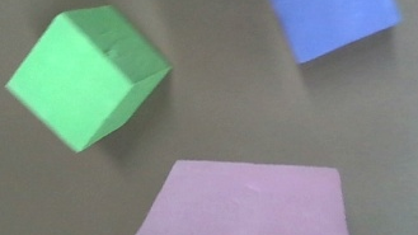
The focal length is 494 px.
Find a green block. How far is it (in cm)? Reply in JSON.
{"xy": [86, 75], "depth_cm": 28.4}
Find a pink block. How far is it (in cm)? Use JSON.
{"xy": [244, 224], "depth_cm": 15.3}
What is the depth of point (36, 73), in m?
0.29
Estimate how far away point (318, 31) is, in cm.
26.0
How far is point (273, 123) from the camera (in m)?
0.34
